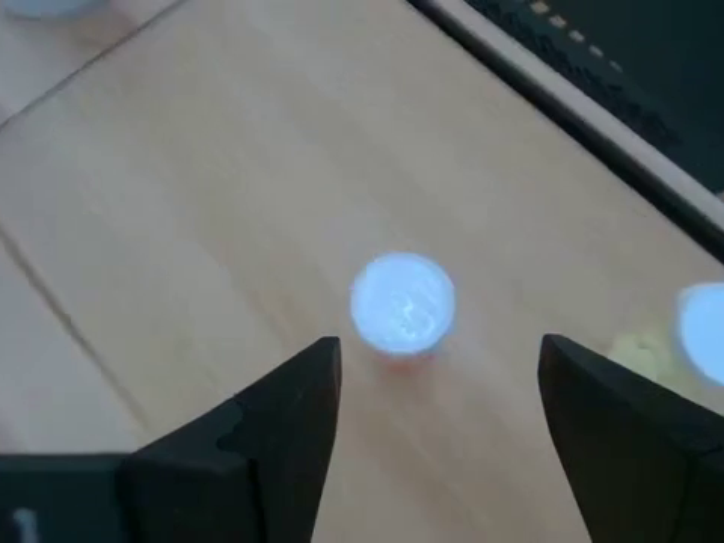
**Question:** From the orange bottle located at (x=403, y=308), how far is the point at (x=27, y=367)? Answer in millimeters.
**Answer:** 208 millimeters.

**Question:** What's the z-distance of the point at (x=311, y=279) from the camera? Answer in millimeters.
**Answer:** 191 millimeters.

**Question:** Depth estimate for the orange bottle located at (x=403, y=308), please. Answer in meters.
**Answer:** 0.120 meters.

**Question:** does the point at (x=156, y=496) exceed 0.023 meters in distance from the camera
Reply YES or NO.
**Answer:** YES.

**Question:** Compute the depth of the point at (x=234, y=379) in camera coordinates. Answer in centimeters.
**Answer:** 18.3 centimeters.

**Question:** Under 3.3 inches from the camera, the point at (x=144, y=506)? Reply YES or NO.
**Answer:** YES.

